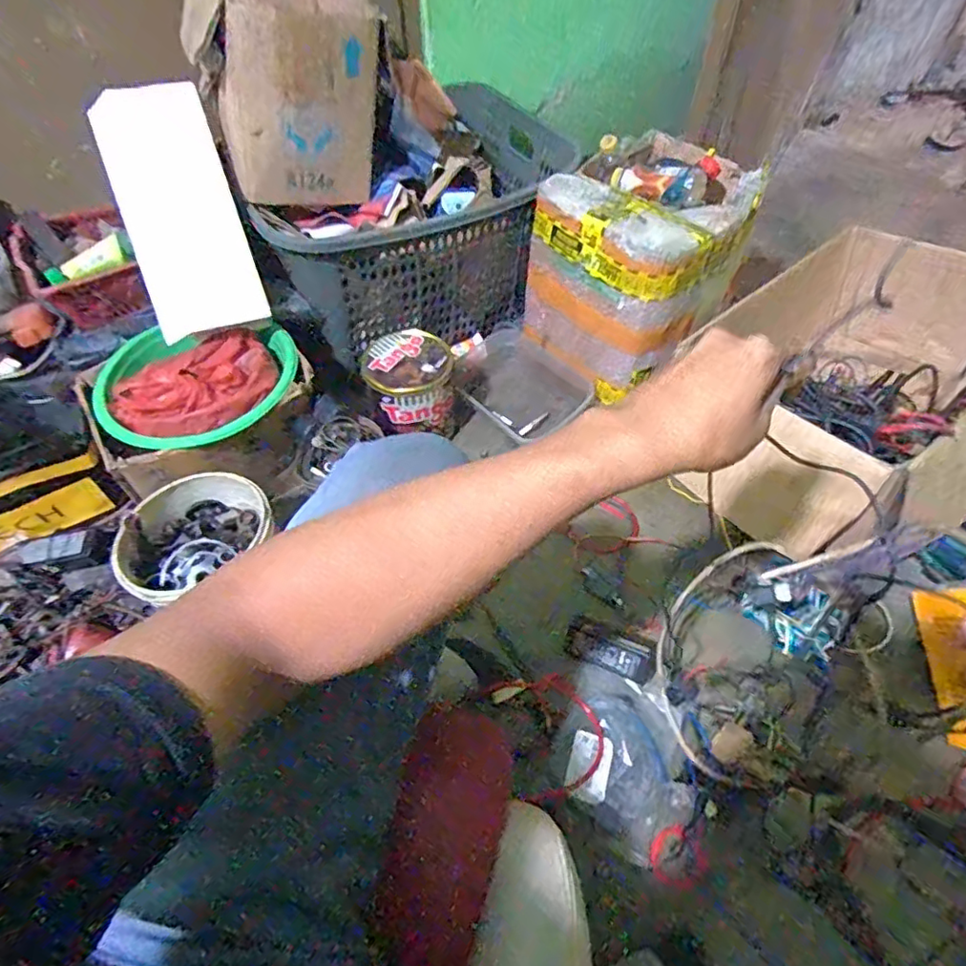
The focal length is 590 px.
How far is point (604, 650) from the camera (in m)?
0.779
